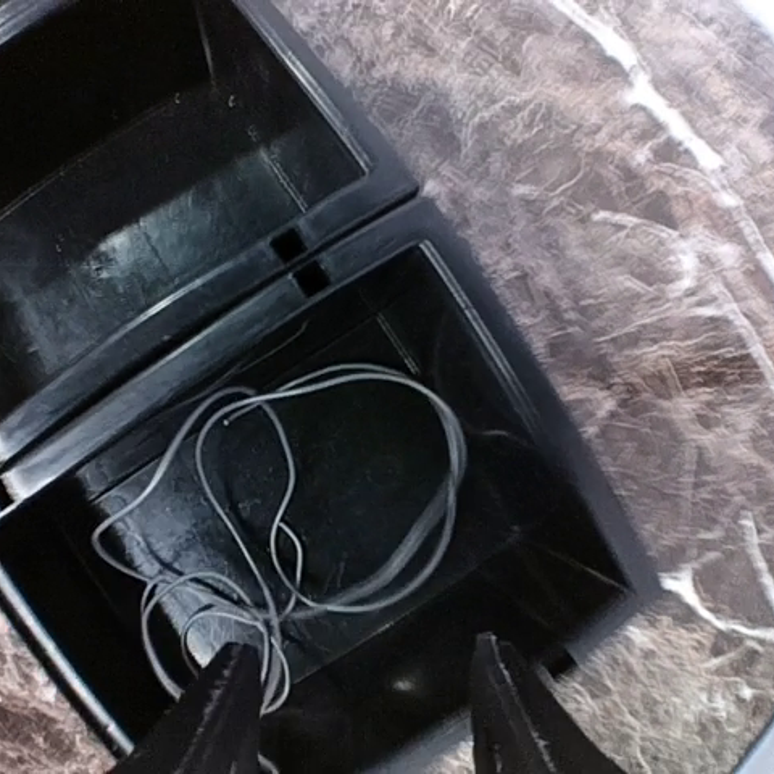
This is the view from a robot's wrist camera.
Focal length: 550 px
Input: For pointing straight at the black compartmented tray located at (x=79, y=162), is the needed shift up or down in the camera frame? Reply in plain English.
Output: Up, toward the black compartmented tray located at (x=79, y=162).
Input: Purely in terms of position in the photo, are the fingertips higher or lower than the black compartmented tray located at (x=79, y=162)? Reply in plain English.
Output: The fingertips are lower in the photo.
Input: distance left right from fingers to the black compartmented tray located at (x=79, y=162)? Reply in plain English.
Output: Roughly 115 mm left for the black compartmented tray located at (x=79, y=162).
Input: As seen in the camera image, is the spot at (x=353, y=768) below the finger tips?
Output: Yes.
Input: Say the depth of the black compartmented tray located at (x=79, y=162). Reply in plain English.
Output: About 189 mm from the camera.
